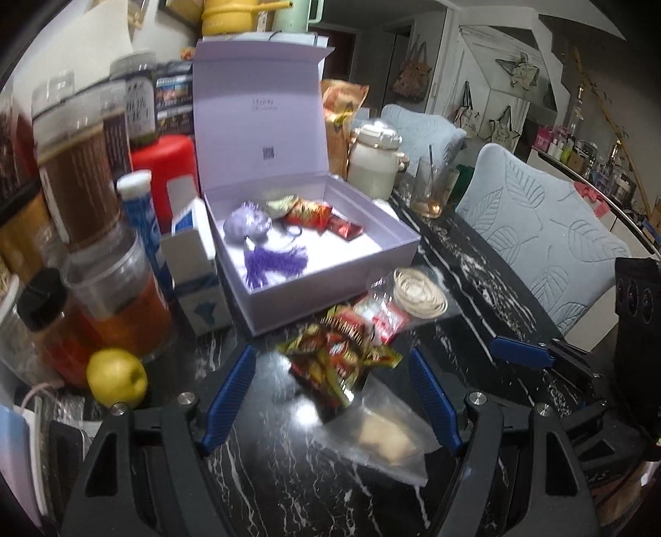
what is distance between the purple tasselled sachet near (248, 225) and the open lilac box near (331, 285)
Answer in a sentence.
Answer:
In the real scene, the purple tasselled sachet near (248, 225) and the open lilac box near (331, 285) are separated by 0.147 meters, point to point.
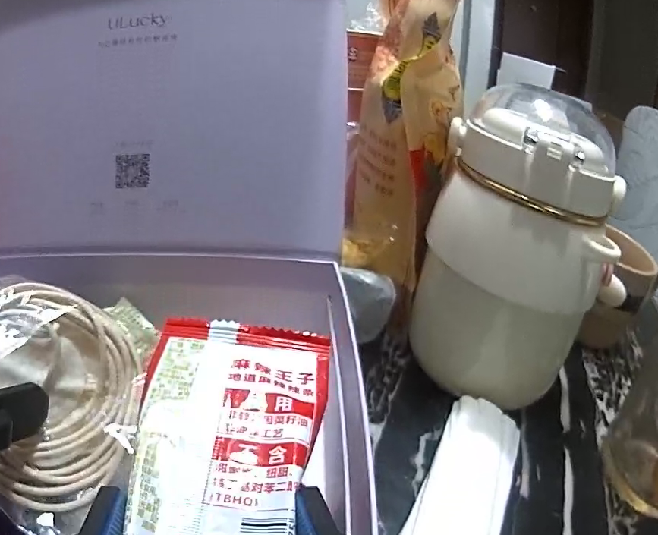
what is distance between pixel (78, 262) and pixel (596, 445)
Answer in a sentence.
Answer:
In the real scene, pixel (78, 262) and pixel (596, 445) are separated by 0.321 meters, point to point.
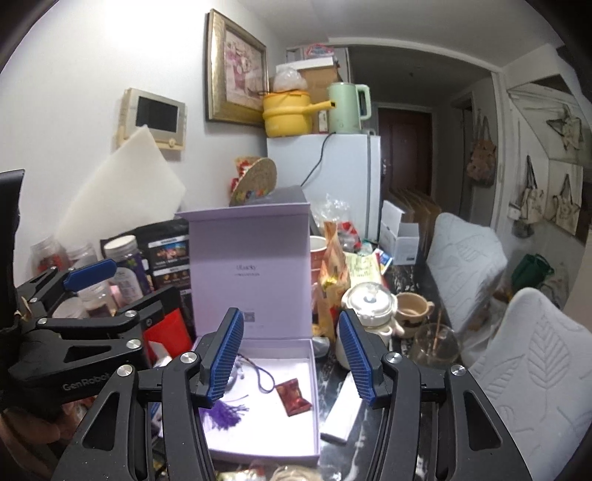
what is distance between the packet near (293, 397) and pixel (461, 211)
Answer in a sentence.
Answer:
In the real scene, the packet near (293, 397) and pixel (461, 211) are separated by 3.094 meters, point to point.
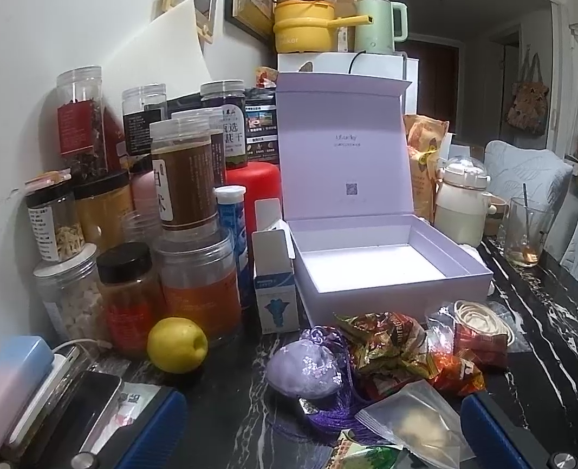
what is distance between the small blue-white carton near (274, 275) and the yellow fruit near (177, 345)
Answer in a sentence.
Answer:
In the real scene, the small blue-white carton near (274, 275) and the yellow fruit near (177, 345) are separated by 0.116 meters, point to point.
